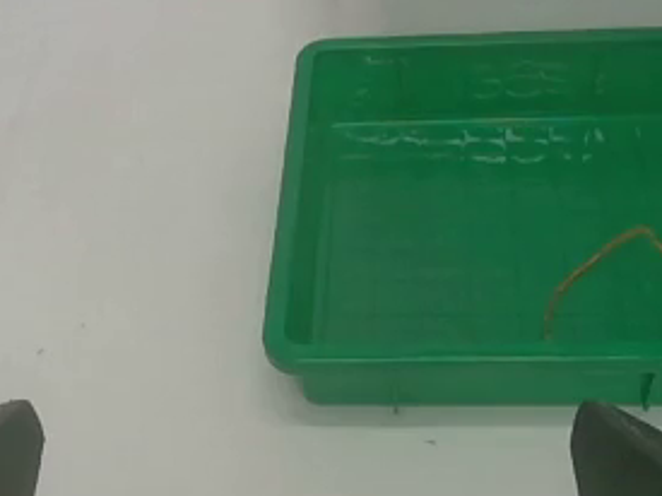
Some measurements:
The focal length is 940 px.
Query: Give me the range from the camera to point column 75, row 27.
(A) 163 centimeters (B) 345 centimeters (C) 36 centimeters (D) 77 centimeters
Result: (D) 77 centimeters
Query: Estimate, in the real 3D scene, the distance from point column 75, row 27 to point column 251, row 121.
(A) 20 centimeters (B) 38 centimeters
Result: (A) 20 centimeters
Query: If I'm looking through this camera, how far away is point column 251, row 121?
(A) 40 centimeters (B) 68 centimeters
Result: (B) 68 centimeters
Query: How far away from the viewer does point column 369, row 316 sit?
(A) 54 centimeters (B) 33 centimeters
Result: (A) 54 centimeters
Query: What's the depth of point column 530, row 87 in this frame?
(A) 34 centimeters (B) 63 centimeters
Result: (B) 63 centimeters
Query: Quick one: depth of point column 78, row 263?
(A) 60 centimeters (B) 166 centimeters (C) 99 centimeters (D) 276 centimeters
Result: (A) 60 centimeters
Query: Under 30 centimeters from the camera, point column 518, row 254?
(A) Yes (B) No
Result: (B) No
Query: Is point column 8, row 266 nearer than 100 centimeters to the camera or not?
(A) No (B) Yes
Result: (B) Yes
